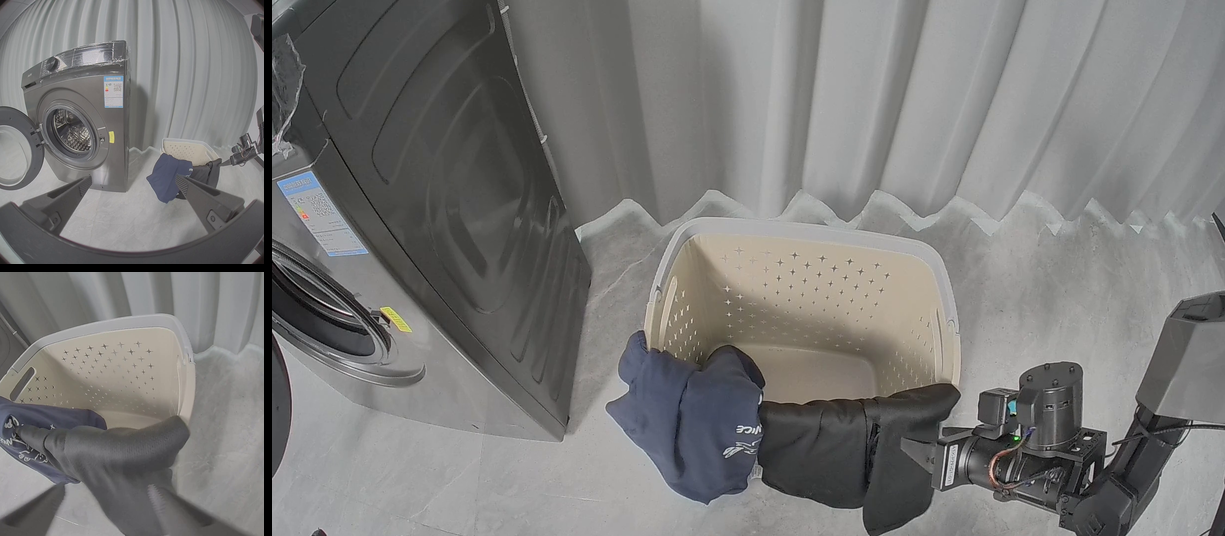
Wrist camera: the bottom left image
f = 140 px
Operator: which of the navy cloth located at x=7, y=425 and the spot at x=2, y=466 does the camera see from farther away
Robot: The spot at x=2, y=466
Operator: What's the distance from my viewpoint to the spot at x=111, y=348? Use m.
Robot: About 0.316 m
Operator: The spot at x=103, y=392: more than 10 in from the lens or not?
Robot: Yes
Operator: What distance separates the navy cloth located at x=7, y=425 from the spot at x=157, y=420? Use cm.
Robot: About 43.1 cm
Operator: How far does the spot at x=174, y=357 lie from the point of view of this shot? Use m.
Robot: About 0.256 m
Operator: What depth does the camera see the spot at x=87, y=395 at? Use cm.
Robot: About 49.8 cm
